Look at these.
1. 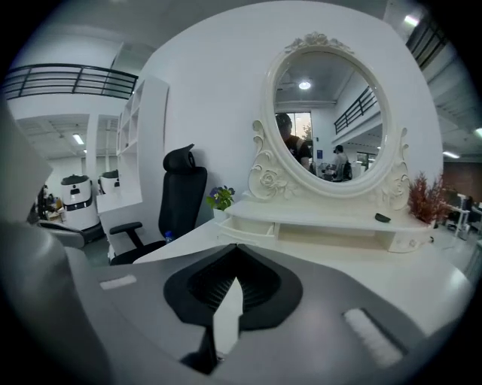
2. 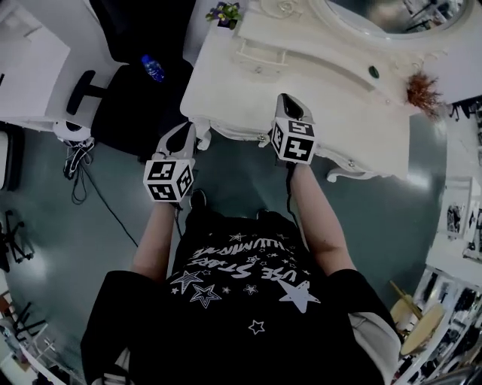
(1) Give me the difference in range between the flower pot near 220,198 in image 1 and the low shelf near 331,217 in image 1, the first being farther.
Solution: 15.4 centimetres.
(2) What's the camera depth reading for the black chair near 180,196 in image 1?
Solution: 62.7 centimetres.
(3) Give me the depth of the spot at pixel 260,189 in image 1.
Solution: 43.6 centimetres.
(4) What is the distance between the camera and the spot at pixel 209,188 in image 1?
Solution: 68.0 centimetres.
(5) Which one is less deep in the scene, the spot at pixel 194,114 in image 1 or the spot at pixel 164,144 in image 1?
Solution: The spot at pixel 194,114 in image 1.
